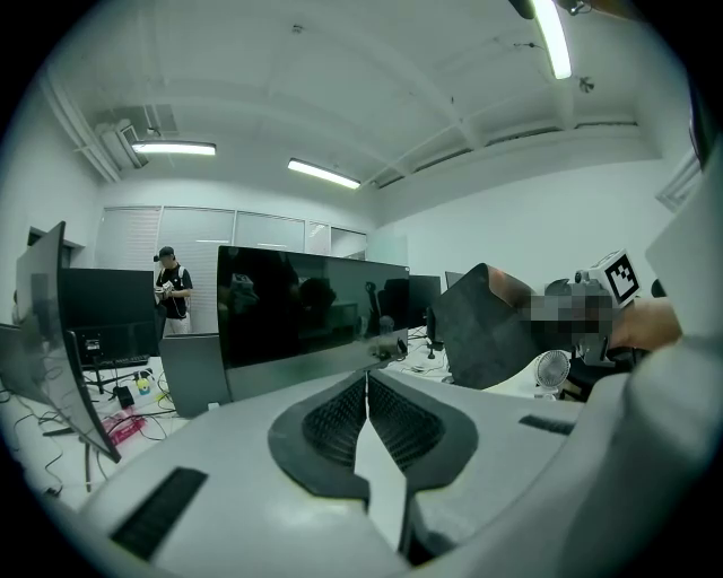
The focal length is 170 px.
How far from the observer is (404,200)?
326.3 cm

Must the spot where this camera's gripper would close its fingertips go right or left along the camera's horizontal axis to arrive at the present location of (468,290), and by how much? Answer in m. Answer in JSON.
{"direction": "right", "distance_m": 0.171}

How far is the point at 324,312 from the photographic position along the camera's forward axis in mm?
441

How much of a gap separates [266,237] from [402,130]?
279.1cm

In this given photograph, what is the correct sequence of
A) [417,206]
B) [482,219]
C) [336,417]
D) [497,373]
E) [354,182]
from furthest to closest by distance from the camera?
[417,206], [354,182], [482,219], [497,373], [336,417]

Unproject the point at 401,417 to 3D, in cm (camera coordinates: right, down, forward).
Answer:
(1.8, 6.3, 6.9)

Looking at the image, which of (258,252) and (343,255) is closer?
(258,252)

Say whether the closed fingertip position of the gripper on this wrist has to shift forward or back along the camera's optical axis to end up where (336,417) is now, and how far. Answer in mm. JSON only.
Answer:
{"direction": "back", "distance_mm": 40}

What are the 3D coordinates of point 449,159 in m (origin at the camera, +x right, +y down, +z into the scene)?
(1.552, -2.297, 2.476)

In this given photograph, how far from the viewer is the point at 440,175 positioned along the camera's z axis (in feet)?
8.653

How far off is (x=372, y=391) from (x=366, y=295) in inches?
17.05

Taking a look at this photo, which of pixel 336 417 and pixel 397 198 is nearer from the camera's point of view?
pixel 336 417

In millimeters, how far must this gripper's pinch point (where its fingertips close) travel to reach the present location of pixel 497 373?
273

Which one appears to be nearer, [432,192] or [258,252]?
[258,252]

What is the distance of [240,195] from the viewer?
2.157m

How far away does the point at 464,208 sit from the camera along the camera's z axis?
2293mm

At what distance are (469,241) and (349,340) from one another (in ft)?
8.285

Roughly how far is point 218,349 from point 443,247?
2.899 metres

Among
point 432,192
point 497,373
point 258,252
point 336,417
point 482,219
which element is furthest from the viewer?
point 432,192

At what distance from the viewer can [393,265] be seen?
61.3 cm

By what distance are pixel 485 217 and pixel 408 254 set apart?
145.6 centimetres

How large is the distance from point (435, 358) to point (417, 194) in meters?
3.186

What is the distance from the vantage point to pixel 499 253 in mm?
1908

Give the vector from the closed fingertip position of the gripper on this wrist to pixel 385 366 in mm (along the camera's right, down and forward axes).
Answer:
(94, 309, 617)

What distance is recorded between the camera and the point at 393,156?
8.964 ft

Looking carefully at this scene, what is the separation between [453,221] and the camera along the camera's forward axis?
2449 mm

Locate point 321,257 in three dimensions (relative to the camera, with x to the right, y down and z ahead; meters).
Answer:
(-0.109, -0.074, 0.434)
